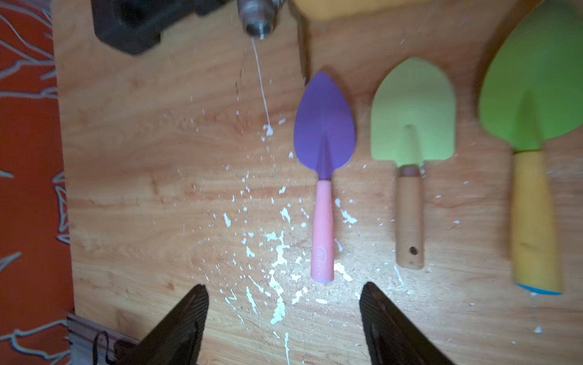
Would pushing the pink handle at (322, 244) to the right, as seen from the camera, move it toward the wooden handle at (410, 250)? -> yes
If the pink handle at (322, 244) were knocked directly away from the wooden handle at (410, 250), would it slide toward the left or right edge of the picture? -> left
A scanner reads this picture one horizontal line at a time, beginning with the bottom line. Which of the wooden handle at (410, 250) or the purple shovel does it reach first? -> the wooden handle
